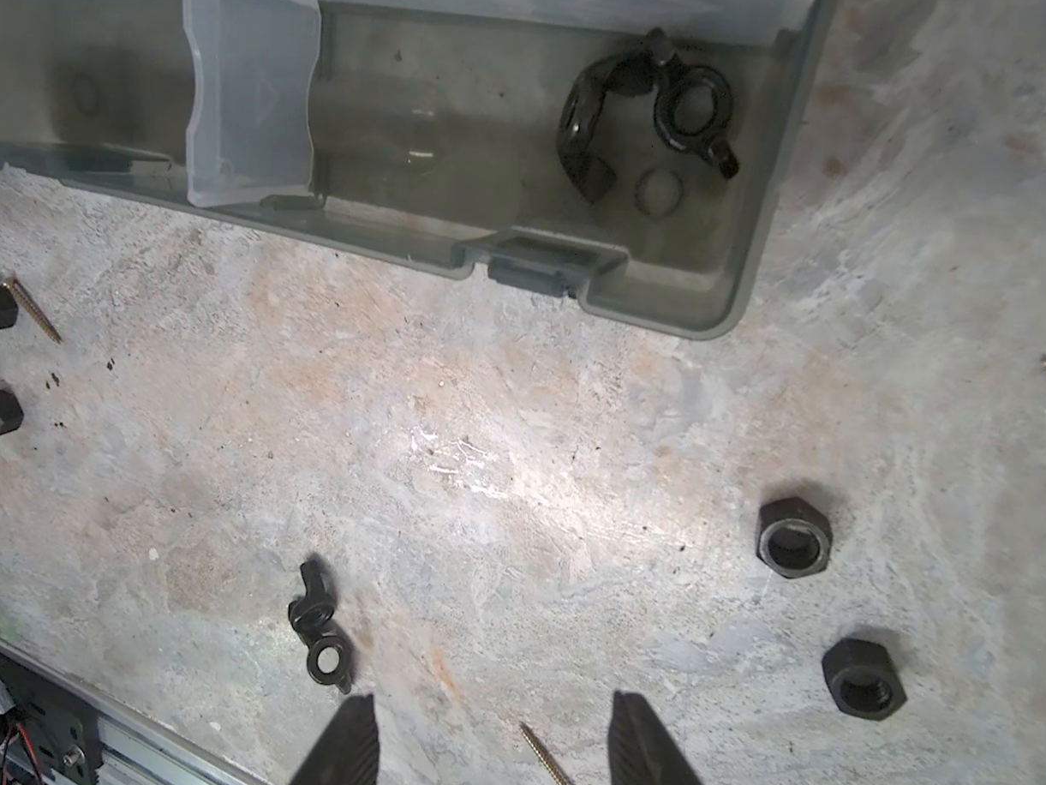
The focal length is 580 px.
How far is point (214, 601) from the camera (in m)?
0.317
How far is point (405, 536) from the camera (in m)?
0.255
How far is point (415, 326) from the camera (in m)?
0.223
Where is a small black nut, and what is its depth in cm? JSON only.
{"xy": [859, 672], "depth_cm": 18.7}
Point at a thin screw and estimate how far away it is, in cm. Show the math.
Location: (26, 301)
Edges: (7, 277), (60, 343)
Apparent size = sqrt((60 - 7)^2 + (343 - 277)^2) = 85 px
Physical size ≈ 4.3 cm
Depth = focal length * physical size / apparent size = 580 * 4.3 / 85 = 29.3 cm
